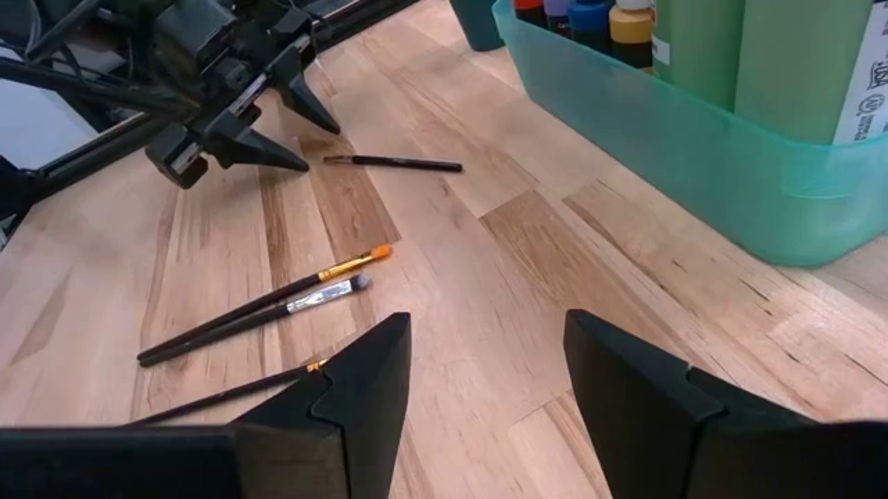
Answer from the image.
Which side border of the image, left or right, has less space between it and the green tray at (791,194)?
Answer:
right
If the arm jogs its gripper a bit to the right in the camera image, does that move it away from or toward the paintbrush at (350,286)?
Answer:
away from
